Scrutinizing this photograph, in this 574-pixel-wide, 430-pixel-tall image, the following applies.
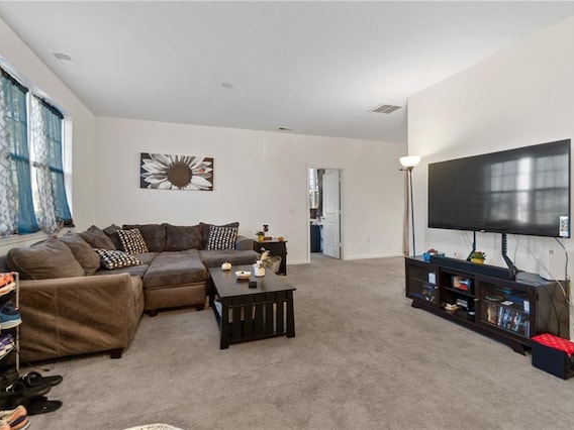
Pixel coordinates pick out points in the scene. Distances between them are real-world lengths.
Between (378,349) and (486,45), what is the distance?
286cm

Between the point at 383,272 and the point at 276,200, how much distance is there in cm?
237

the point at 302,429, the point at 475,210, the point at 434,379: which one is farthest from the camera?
the point at 475,210

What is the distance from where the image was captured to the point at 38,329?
1.97m

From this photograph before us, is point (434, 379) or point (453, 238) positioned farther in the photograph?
point (453, 238)

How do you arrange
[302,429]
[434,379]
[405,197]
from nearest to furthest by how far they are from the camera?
[302,429]
[434,379]
[405,197]

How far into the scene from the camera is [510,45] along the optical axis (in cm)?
259

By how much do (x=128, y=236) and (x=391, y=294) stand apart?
3659 mm

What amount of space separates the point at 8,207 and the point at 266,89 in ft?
9.14

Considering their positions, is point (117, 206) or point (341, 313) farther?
point (117, 206)

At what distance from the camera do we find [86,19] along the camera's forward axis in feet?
7.27

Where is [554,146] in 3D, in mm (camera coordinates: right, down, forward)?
(2027, -517, 2133)

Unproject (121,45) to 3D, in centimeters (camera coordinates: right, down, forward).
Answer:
(-148, -152, 256)

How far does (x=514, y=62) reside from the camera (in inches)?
102

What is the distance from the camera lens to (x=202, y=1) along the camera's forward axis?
6.67ft

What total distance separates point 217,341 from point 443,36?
324 centimetres

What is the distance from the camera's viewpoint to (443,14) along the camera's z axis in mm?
2139

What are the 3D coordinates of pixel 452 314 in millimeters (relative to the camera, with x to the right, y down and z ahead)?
(1621, 975, 2765)

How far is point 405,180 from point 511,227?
13.8 ft

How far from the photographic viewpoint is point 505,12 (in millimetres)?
2136

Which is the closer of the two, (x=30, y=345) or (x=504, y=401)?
(x=504, y=401)

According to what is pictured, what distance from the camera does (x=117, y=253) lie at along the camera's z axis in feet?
10.6

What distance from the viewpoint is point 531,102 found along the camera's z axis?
8.17 feet
